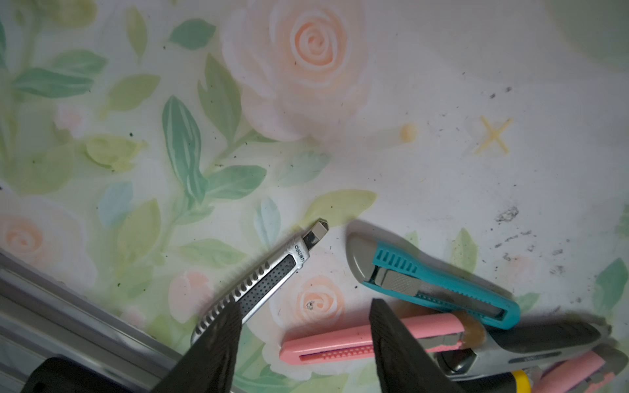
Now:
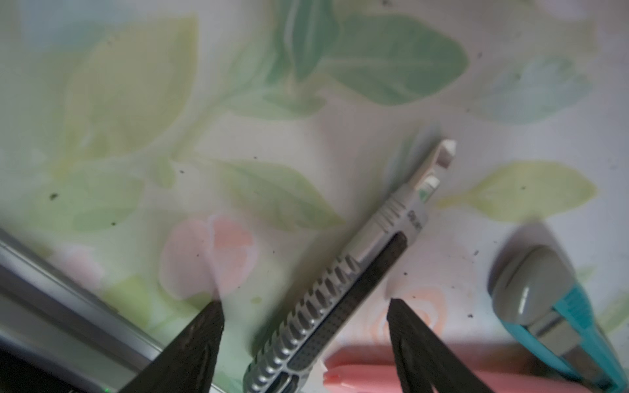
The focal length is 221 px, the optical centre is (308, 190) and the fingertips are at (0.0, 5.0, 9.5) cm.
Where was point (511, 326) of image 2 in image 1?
[365, 284]
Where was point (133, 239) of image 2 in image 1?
[154, 295]
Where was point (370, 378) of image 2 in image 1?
[304, 343]
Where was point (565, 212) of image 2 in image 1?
[366, 209]
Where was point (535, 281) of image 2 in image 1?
[355, 253]
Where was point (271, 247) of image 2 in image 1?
[218, 279]
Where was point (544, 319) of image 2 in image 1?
[379, 274]
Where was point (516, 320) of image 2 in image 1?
[362, 279]
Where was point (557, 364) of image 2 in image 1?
[422, 302]
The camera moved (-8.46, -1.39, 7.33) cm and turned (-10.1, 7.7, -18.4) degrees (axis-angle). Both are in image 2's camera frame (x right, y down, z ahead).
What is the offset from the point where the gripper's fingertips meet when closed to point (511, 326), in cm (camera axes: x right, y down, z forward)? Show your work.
Match in image 1: (365, 284)
Lens distortion: small
With the camera's turn undone = (365, 284) rotated by (10.1, -7.7, 18.4) degrees = (308, 248)
Parallax in x = 308 - 511 = -203 px
Pixels from centre = 308 - 308 = 0 px
Depth = (focal length * move right - pixels from centre * move ahead) / parallax = (221 * (-8.46) - 0 * 7.33) / (-203) = (-1869.66 - 0) / (-203) = -1869.66 / (-203) = 9.2 cm
Right of the camera ≈ 8.5 cm
Down from the camera ≈ 5.3 cm
Offset = (right, down, depth) - fingertips = (8.5, 5.3, 9.2) - (0.0, 5.0, 9.5) = (8.5, 0.3, -0.3) cm
Is that point where the fingertips would close? no
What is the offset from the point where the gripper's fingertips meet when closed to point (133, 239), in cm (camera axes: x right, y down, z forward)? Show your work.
Match in image 1: (154, 295)
Lens distortion: small
With the camera's turn undone = (154, 295) rotated by (10.1, -7.7, 18.4) degrees = (93, 200)
Parallax in x = 93 - 133 = -40 px
Pixels from centre = 93 - 308 = -215 px
Depth = (focal length * move right - pixels from centre * move ahead) / parallax = (221 * (-8.46) - (-215) * 7.33) / (-40) = (-1869.66 - (-1575.95)) / (-40) = -293.71 / (-40) = 7.3 cm
Right of the camera = (x - centre x) * depth / focal length = (133 - 308) * 7.3 / 221 = -5.8 cm
Down from the camera = (y - centre y) * depth / focal length = (239 - 190) * 7.3 / 221 = 1.6 cm
Offset = (right, down, depth) - fingertips = (-5.8, 1.6, 7.3) - (0.0, 5.0, 9.5) = (-5.8, -3.4, -2.2) cm
Is that point where the fingertips would close? no
